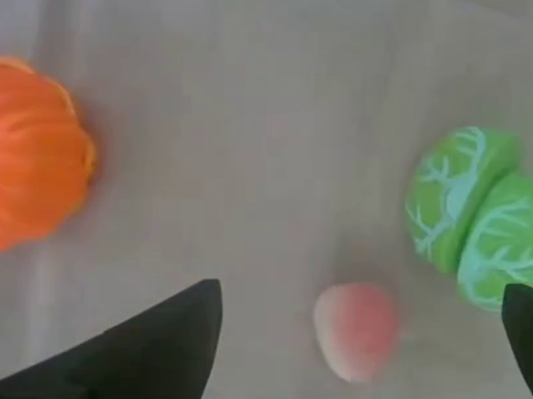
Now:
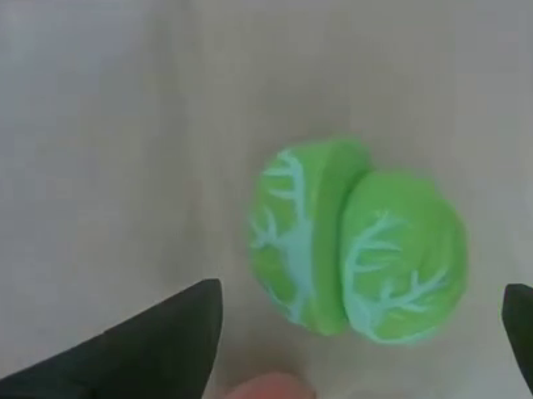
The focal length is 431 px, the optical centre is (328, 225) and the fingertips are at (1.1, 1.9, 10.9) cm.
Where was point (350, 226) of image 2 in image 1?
[492, 199]
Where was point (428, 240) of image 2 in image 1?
out of view
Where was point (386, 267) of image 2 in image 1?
[510, 236]
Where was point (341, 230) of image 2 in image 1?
[488, 197]
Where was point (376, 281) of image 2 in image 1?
[496, 244]
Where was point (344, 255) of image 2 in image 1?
[480, 217]
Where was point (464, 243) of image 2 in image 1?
out of view
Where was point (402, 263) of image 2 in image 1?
[523, 237]
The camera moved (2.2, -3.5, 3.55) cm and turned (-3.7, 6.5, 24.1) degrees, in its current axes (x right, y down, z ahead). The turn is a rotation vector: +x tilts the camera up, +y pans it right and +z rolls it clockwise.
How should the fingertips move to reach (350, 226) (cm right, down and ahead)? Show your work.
Match in image 1: (492, 199)
Lens distortion: small
With the camera's turn undone = (492, 199) rotated by (3.7, -6.5, -24.1) degrees = (411, 120)
Disparity in y = 120 - 226 = -106 px
Pixels from centre = 120 - 225 = -105 px
Depth = (focal length * move down - pixels from centre * move ahead) / disparity = (431 * (-3.5) - (-105) * 3.55) / (-106) = (-1508.5 - (-372.75)) / (-106) = -1135.75 / (-106) = 10.7 cm
Right of the camera = (x - centre x) * depth / focal length = (350 - 328) * 10.7 / 431 = 0.5 cm
Down from the camera = (y - centre y) * depth / focal length = (226 - 225) * 10.7 / 431 = 0.0 cm
From the fingertips = (right, down, depth) - fingertips = (0.5, 0.0, 10.7) - (1.1, 1.9, 10.9) = (-0.6, -1.9, -0.2) cm
Between the fingers? maybe
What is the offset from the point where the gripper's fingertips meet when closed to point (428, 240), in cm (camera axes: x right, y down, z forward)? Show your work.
Match in image 1: out of view, so can't triangulate
Depth by eye ≈ 10.0 cm
Right of the camera = (x - centre x) * depth / focal length = (428 - 328) * 10.0 / 431 = 2.3 cm
Down from the camera = (y - centre y) * depth / focal length = (240 - 225) * 10.0 / 431 = 0.3 cm
From the fingertips = (right, down, depth) - fingertips = (2.3, 0.3, 10.0) - (1.1, 1.9, 10.9) = (1.2, -1.6, -0.9) cm
Between the fingers? maybe
